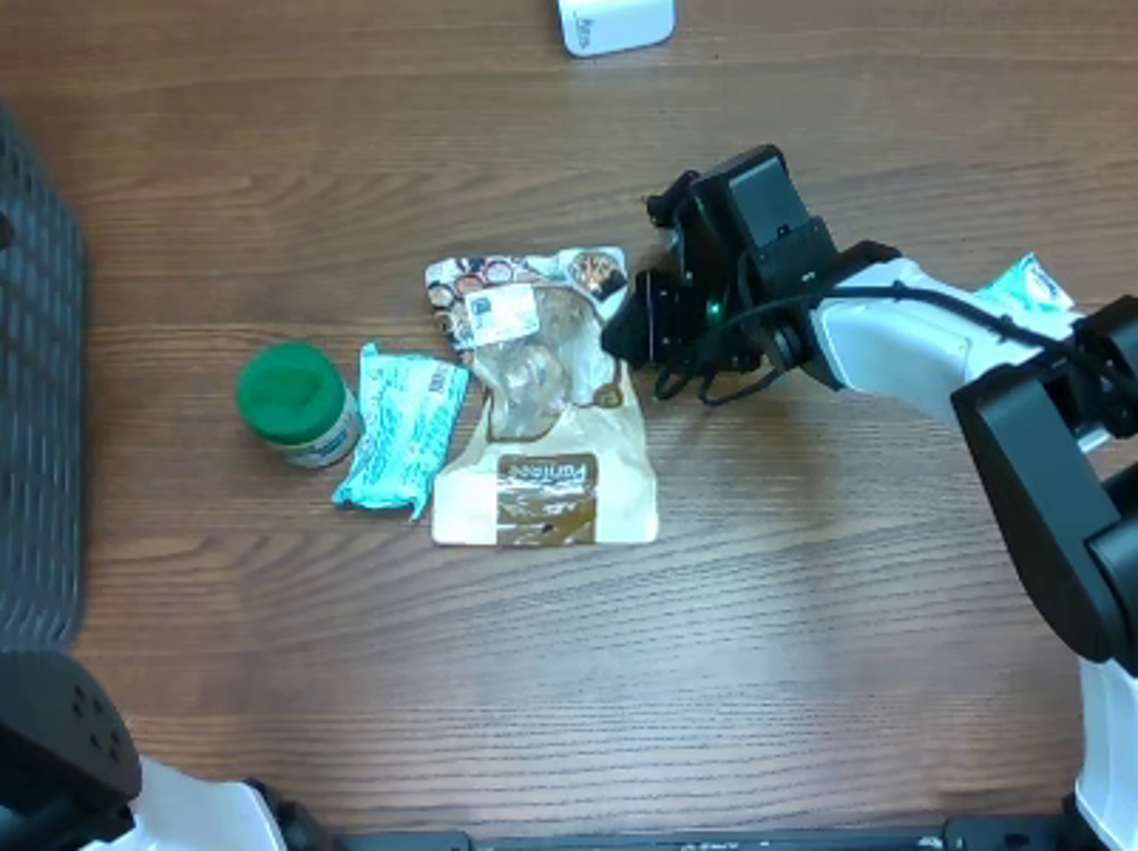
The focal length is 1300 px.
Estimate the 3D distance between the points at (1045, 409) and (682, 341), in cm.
37.4
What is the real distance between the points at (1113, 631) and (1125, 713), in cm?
10.3
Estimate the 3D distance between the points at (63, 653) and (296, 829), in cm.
25.6
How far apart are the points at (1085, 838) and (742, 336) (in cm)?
35.0
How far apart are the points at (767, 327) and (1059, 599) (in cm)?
25.1
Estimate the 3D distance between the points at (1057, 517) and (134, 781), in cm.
36.4
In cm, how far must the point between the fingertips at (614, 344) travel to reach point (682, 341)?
10.4
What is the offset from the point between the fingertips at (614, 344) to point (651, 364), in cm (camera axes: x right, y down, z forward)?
2.7, 1.3, -10.8
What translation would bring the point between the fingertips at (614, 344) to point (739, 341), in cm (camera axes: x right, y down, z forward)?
8.3, -0.1, -12.4
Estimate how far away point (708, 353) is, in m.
0.857
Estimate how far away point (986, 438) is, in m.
0.519
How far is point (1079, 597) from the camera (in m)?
0.513
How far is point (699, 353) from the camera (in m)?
0.861
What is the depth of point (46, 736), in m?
0.426
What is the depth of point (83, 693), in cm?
48.2
